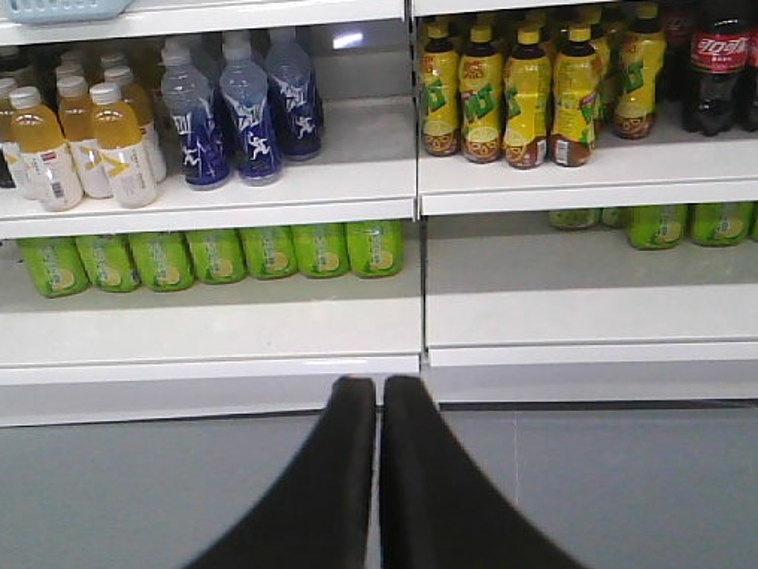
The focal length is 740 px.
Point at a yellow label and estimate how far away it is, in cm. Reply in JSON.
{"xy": [437, 64], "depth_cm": 110.7}
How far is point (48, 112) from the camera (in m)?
1.084
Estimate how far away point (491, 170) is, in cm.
113.3
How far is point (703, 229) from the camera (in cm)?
132.5
